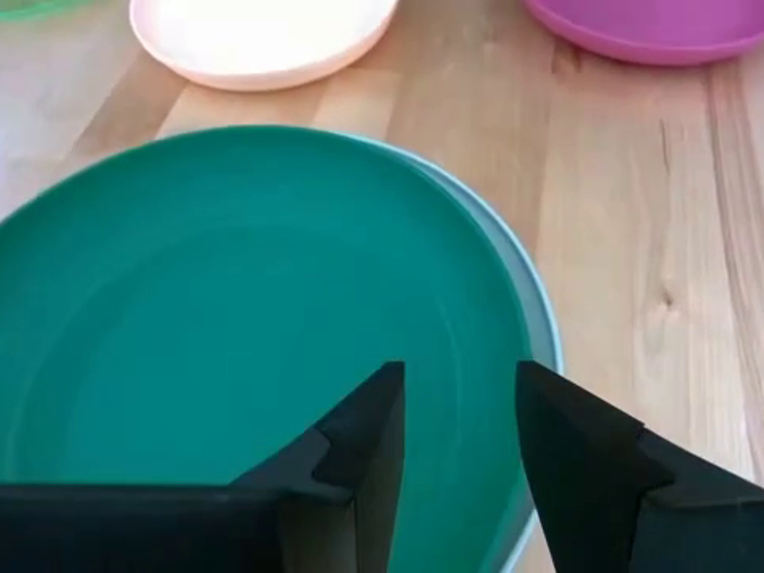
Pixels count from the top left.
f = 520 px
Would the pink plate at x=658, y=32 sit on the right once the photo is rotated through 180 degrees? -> no
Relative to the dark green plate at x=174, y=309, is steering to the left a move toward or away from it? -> toward
